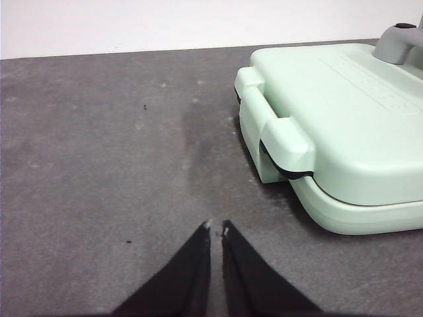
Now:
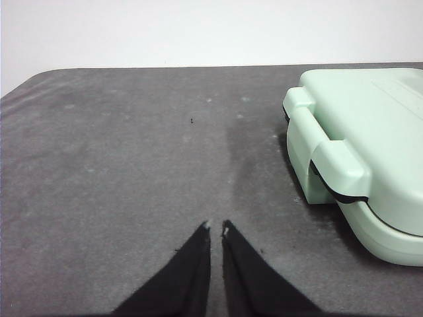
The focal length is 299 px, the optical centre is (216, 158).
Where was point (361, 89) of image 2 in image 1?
[308, 66]
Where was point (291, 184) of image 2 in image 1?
[247, 165]
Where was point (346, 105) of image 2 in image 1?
[293, 82]
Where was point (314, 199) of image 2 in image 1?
[268, 178]
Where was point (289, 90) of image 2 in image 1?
[240, 70]
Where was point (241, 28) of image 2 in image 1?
[193, 9]
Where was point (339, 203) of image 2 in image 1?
[289, 180]
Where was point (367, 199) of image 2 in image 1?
[312, 173]
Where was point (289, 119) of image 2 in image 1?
[240, 99]
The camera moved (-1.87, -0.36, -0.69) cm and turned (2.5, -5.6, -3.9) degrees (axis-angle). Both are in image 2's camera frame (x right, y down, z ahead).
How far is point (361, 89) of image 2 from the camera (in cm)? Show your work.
In image 1: (308, 66)
Lens distortion: small
Corrected for the turn = (308, 66) rotated by (-2.5, 5.6, 3.9) degrees = (346, 85)
Parallax in x = 346 − 361 = -15 px
Pixels from centre = 346 − 216 = 130 px
Depth = (focal length × move right − pixels from centre × move ahead) / parallax = (299 × (-1.87) − 130 × (-0.69)) / (-15) = (-559.13 − (-89.7)) / (-15) = -469.43 / (-15) = 31.3 cm
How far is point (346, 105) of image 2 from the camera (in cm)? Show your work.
In image 1: (293, 82)
Lens distortion: small
Corrected for the turn = (293, 82) rotated by (-2.5, 5.6, 3.9) degrees = (329, 100)
Parallax in x = 329 − 346 = -17 px
Pixels from centre = 329 − 216 = 113 px
Depth = (focal length × move right − pixels from centre × move ahead) / parallax = (299 × (-1.87) − 113 × (-0.69)) / (-17) = (-559.13 − (-77.97)) / (-17) = -481.16 / (-17) = 28.3 cm
